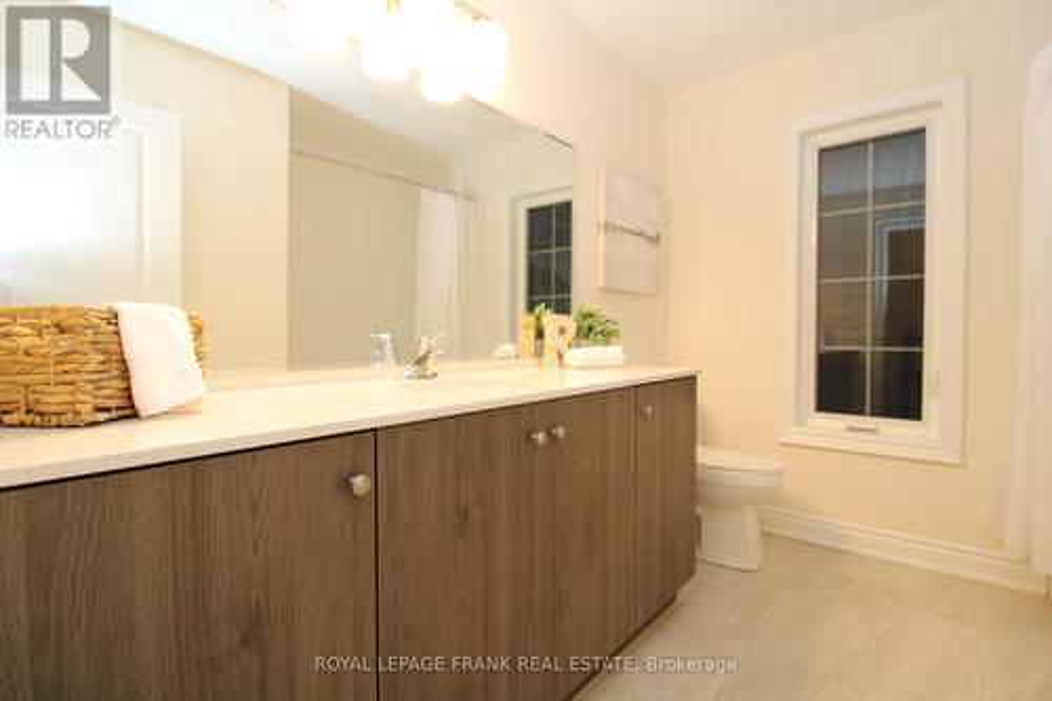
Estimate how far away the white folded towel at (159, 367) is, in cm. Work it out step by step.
Opposite edges: (146, 302), (171, 412)
Physical size ≈ 16.8 cm
Apparent size = √((171 - 146)² + (412 - 302)²) = 113 px
Focal length ≈ 500 px
Distance from the camera = focal length · physical size / apparent size = 500 · 16.8 / 113 = 74.3 cm
